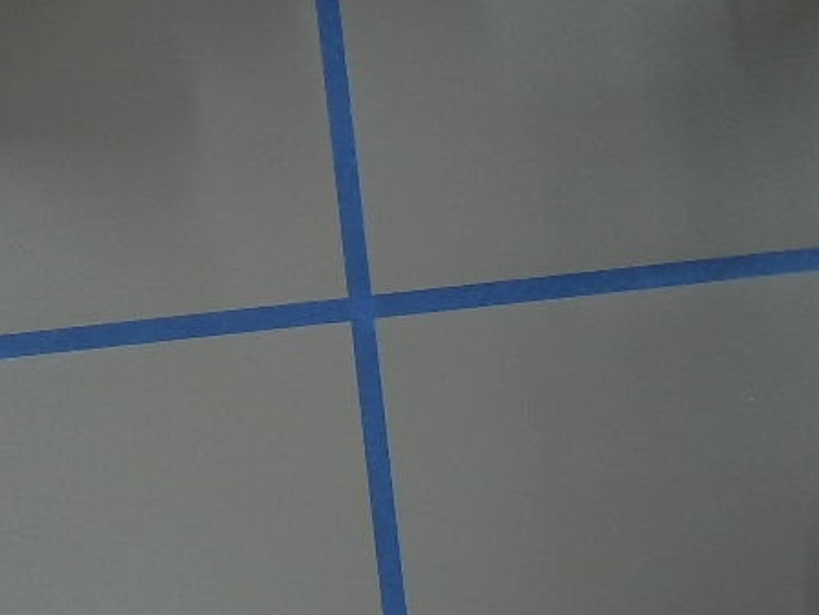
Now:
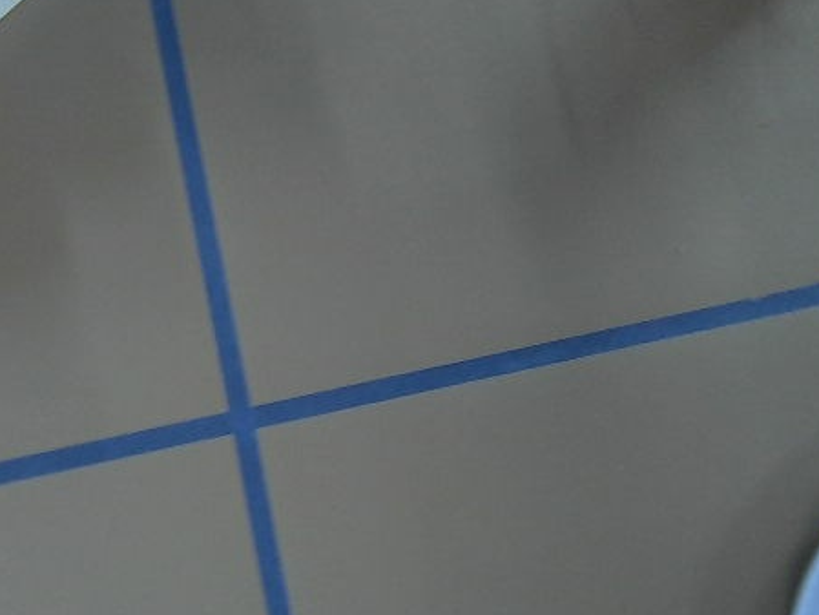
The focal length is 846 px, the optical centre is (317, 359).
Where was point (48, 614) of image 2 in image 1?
[144, 485]
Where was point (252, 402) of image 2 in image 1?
[373, 290]
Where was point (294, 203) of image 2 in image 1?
[436, 86]
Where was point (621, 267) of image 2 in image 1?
[774, 188]
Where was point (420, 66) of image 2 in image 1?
out of view
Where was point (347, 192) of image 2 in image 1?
[493, 80]
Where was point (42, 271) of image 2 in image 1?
[166, 132]
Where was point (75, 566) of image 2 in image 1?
[176, 440]
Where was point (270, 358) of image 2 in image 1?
[396, 247]
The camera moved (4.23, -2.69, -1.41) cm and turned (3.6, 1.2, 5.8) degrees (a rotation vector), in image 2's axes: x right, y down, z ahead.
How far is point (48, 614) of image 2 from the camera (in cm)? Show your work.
In image 1: (144, 485)
Lens distortion: small
With the camera's turn undone = (144, 485) rotated by (-3.6, -1.2, -5.8) degrees = (140, 559)
Parallax in x = 140 − 48 = 92 px
Pixels from centre = 140 − 317 = -177 px
Depth = (focal length × move right − pixels from centre × move ahead) / parallax = (846 × 4.23 − (-177) × (-1.41)) / 92 = (3578.58 − 249.57) / 92 = 3329.01 / 92 = 36.2 cm
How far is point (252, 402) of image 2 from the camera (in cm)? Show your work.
In image 1: (373, 290)
Lens distortion: small
With the camera's turn undone = (373, 290) rotated by (-3.6, -1.2, -5.8) degrees = (351, 339)
Parallax in x = 351 − 252 = 99 px
Pixels from centre = 351 − 317 = 34 px
Depth = (focal length × move right − pixels from centre × move ahead) / parallax = (846 × 4.23 − 34 × (-1.41)) / 99 = (3578.58 − (-47.94)) / 99 = 3626.52 / 99 = 36.6 cm
